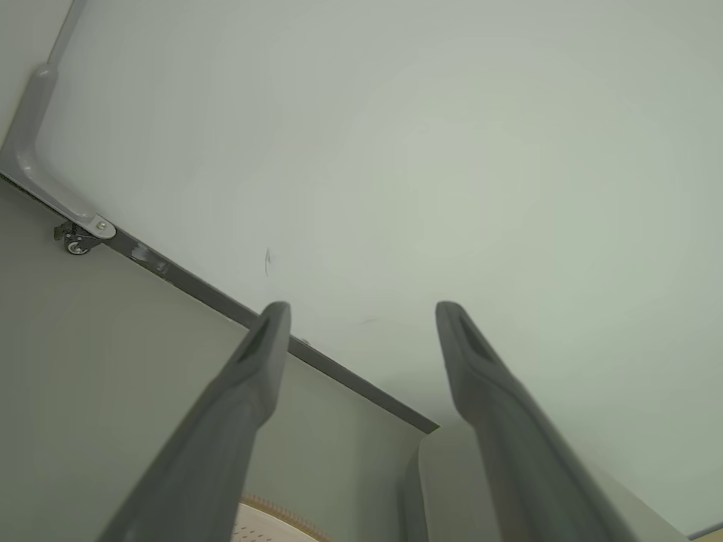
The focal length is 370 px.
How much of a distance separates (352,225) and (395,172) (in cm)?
13.1

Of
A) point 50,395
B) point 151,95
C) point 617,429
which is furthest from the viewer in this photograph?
point 617,429

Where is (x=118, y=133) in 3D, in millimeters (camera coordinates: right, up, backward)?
(-407, 230, -604)

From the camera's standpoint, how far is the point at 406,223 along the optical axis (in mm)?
695

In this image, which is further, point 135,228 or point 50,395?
point 135,228

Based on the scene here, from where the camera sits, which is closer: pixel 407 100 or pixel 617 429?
pixel 407 100

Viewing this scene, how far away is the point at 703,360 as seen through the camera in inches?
33.74

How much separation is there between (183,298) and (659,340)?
1.07 m

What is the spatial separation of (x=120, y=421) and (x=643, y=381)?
112.9 cm

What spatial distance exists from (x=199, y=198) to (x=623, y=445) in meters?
1.32

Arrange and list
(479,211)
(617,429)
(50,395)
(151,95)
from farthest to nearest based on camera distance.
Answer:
1. (617,429)
2. (479,211)
3. (151,95)
4. (50,395)

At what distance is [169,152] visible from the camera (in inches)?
24.54

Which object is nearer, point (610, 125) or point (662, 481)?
point (610, 125)

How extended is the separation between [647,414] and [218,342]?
3.706 ft

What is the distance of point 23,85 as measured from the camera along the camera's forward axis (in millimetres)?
508

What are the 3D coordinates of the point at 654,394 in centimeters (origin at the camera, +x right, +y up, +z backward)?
(77.4, -32.8, -93.2)

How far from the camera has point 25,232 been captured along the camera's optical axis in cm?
60.7

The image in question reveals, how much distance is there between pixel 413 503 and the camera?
2.461 ft

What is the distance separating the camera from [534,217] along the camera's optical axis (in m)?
0.68

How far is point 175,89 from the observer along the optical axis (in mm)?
572

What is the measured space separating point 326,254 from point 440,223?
0.23 meters

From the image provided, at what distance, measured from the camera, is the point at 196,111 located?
589mm

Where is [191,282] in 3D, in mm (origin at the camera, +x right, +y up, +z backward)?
(-350, -25, -762)
